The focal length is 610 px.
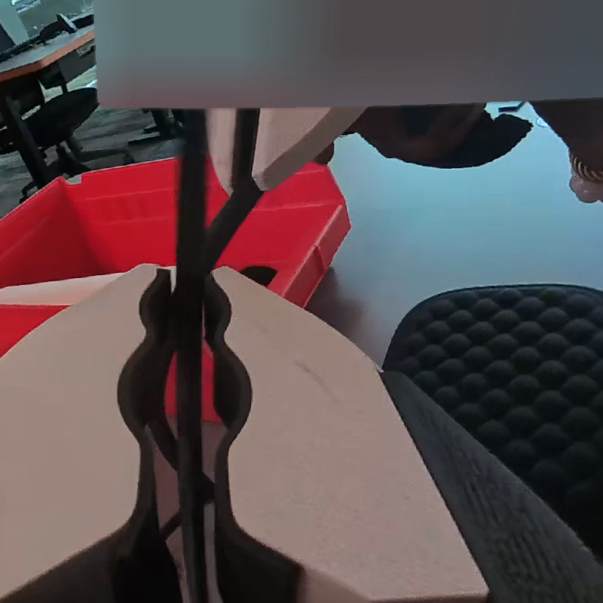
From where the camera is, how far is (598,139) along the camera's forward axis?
0.259 meters

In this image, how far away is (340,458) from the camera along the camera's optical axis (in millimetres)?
81

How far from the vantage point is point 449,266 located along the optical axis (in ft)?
1.523

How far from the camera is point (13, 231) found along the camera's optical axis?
0.524 m

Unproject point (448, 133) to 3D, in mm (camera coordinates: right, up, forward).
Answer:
(48, 57, 225)

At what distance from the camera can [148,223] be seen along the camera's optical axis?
0.563m

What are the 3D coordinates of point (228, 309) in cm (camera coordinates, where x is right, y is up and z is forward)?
(-1.4, -0.2, 11.0)

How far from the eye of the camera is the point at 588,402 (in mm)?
308

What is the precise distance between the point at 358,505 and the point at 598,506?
0.226 metres

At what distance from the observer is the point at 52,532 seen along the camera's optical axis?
2.57 inches

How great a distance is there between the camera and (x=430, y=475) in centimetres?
8.1

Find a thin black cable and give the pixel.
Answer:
(191, 221)

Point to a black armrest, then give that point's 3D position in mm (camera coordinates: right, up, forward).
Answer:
[524,394], at (103, -46, 321)
